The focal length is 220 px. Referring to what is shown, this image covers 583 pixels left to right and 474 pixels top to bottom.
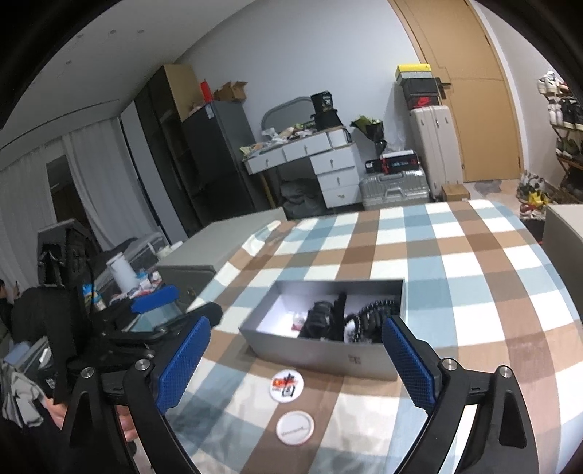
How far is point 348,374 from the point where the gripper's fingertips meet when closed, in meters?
0.14

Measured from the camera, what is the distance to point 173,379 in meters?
0.07

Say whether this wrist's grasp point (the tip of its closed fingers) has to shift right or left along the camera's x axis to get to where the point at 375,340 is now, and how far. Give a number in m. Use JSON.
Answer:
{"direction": "right", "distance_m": 0.084}

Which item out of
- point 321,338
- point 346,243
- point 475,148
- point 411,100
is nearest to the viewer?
point 321,338

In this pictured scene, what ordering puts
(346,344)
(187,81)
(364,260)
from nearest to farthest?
(346,344) → (364,260) → (187,81)

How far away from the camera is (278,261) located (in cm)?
52.1

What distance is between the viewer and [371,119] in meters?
1.54

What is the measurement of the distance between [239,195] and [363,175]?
1.20 meters

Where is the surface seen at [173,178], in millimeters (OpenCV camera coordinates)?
(-1550, -935, 2392)

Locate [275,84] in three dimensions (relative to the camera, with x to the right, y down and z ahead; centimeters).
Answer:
(-21.8, -170.6, 179.0)

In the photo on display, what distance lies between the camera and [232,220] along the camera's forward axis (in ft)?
2.89

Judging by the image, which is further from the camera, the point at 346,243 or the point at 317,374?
the point at 346,243

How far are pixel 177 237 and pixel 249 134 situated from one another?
1.76m

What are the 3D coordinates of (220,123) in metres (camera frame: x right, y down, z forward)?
(-0.706, -1.201, 1.744)

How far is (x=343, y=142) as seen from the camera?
1.57 meters

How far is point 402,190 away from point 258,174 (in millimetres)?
1389

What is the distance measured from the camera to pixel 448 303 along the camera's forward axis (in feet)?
0.80

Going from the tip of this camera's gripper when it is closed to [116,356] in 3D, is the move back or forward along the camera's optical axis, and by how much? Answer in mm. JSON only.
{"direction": "back", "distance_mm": 40}

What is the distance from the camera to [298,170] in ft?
7.19

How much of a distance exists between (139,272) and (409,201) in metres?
1.73

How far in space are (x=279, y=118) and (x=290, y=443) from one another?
92.03 inches

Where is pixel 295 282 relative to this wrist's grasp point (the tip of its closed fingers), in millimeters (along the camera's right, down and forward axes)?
(-3, 4, 178)

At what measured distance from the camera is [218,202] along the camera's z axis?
7.381 feet

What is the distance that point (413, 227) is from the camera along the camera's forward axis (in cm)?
45.2

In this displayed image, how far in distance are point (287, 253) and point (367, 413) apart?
0.42 metres

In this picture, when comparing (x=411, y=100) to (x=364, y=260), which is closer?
(x=364, y=260)

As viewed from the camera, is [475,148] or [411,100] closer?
[411,100]
